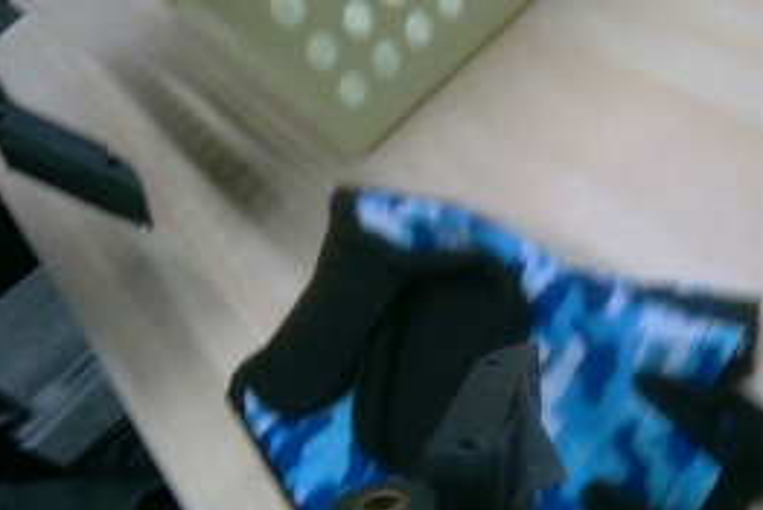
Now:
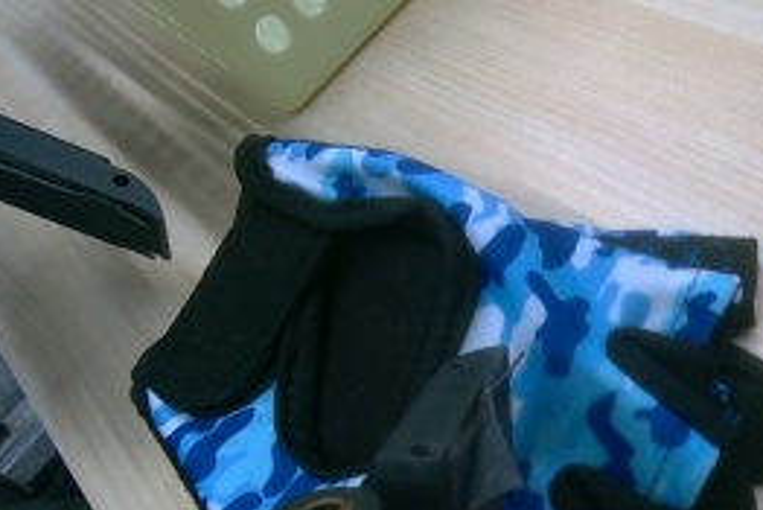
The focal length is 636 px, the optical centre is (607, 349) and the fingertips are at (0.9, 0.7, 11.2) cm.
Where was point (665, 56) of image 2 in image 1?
[692, 130]
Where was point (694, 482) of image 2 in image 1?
[697, 497]
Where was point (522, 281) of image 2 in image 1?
[565, 326]
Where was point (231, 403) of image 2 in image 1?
[314, 409]
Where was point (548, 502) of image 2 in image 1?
[578, 508]
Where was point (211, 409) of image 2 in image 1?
[296, 413]
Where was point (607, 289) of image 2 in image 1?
[635, 334]
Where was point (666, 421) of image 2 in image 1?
[677, 446]
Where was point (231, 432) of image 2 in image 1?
[314, 433]
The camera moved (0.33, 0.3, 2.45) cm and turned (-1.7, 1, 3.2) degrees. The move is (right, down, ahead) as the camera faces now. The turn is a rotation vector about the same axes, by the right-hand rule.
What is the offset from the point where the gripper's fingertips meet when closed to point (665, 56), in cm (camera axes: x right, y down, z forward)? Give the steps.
Same point in image 1: (692, 130)
Lens distortion: small
Without the rotation = (692, 130) rotated by (1.7, -1, -3.2) degrees = (669, 105)
Shift in y = 105 - 56 = 49 px
Pixels from centre = 105 - 349 = -244 px
Depth = (focal length * move down - pixels from centre * move ahead) / shift = (636 * 0.3 - (-244) * 2.45) / 49 = (190.8 - (-597.8)) / 49 = 788.6 / 49 = 16.1 cm
Right of the camera = (x - centre x) * depth / focal length = (665 - 607) * 16.1 / 636 = 1.5 cm
Down from the camera = (y - centre y) * depth / focal length = (56 - 349) * 16.1 / 636 = -7.4 cm
From the fingertips = (right, down, depth) - fingertips = (1.5, -7.4, 16.1) - (0.9, 0.7, 11.2) = (0.6, -8.1, 4.9) cm
Would the fingertips close on that exact spot? no
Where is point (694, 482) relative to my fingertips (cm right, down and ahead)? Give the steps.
Same point in image 1: (697, 497)
Lens distortion: small, but there's too little parallax to triangulate reliably
Estimated depth ≈ 10.7 cm
Right of the camera = (x - centre x) * depth / focal length = (694 - 607) * 10.7 / 636 = 1.5 cm
Down from the camera = (y - centre y) * depth / focal length = (482 - 349) * 10.7 / 636 = 2.2 cm
From the fingertips = (right, down, depth) - fingertips = (1.5, 2.2, 10.7) - (0.9, 0.7, 11.2) = (0.6, 1.5, -0.5) cm
Would the fingertips close on that exact spot? maybe
